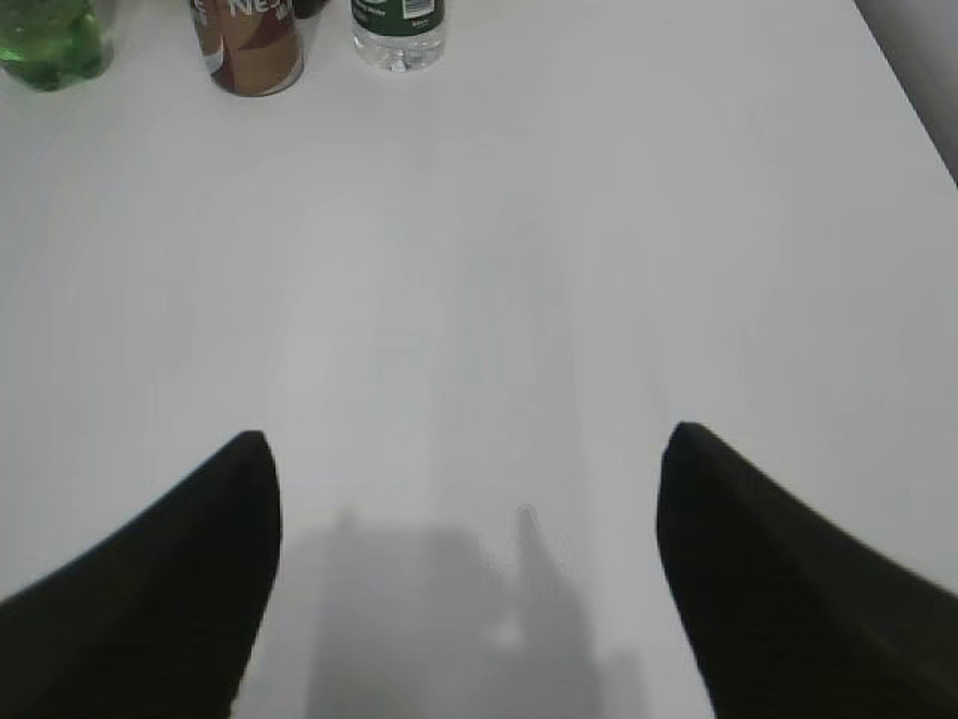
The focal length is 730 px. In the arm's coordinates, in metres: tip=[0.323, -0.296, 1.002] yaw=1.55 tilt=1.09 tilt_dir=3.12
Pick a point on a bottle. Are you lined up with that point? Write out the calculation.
Bottle: pixel (397, 33)
Where the gripper would land if it went straight down: (468, 670)
Offset right in the picture ≈ -0.031 m
Offset up in the picture ≈ 0.277 m
Picture right, in the arm's axes = (cos(yaw), sin(yaw)) = (cos(1.55), sin(1.55)) = (0.021, 1.000)
Picture up, in the arm's axes = (-sin(yaw), cos(yaw)) = (-1.000, 0.021)
Move = offset right × picture right + offset up × picture up = -0.031 × (0.021, 1.000) + 0.277 × (-1.000, 0.021) = (-0.278, -0.025) m
Goal = tip + move = (0.323, -0.296) + (-0.278, -0.025) = (0.045, -0.321) m
Length of the move = √((-0.278)² + (-0.025)²) = 0.279 m
Lined up (within 0.02 m)? 0.279 ≥ 0.02, so no
